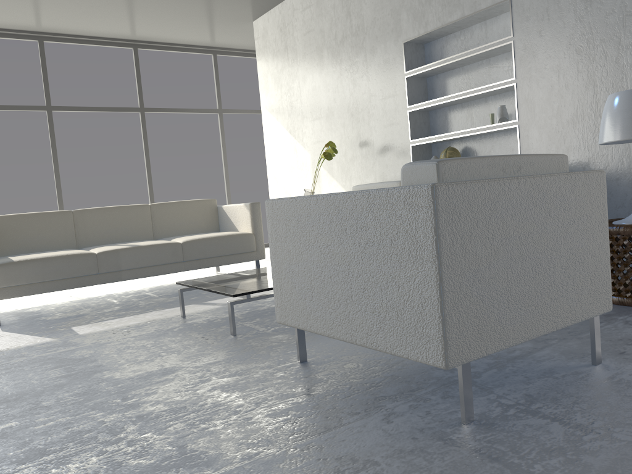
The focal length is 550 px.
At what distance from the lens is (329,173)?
4.99m

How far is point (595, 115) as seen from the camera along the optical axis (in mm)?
2938

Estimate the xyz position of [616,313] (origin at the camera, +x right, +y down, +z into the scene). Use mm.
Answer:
(1240, 317, 2256)

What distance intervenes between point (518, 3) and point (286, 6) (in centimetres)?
265

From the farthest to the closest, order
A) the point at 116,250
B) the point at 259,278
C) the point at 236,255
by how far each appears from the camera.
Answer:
the point at 236,255, the point at 116,250, the point at 259,278

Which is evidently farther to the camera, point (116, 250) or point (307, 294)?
point (116, 250)

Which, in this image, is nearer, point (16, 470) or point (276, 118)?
point (16, 470)

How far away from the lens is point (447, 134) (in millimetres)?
3798

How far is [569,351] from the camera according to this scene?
183 centimetres

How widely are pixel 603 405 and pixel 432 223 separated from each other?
25.8 inches

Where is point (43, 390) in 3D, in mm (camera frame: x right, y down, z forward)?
(-952, 536, 1913)

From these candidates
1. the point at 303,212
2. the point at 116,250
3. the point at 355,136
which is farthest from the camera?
the point at 355,136

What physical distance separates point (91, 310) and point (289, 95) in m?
2.91

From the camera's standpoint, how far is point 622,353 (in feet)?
5.76

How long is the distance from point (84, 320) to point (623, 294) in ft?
9.19

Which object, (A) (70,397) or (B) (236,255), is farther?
(B) (236,255)

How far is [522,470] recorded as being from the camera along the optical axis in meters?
1.11

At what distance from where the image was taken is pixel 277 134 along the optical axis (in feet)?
18.6

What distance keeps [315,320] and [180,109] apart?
527cm

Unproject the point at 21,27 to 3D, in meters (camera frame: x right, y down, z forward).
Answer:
(-2.89, -2.06, 5.37)

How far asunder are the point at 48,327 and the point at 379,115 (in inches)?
110

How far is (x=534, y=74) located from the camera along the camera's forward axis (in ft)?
10.5

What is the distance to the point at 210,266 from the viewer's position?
394 centimetres
